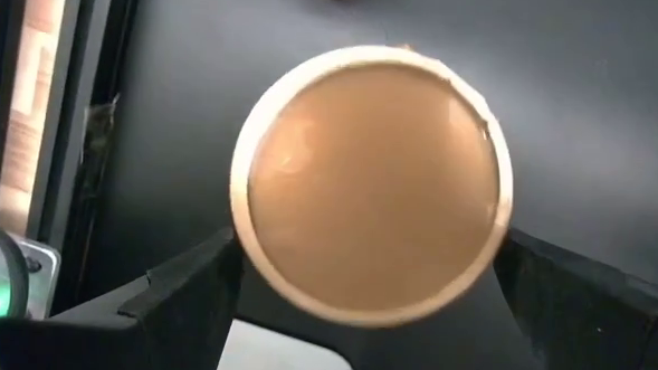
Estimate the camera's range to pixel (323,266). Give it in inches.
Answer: 3.5 inches.
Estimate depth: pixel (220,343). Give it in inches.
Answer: 3.5 inches.
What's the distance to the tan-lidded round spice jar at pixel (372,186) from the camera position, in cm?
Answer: 8.8 centimeters.
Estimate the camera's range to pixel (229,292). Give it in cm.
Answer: 9.3 centimeters.
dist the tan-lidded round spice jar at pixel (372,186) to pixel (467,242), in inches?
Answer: 1.1 inches.
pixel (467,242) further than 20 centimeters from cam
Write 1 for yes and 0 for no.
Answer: 0
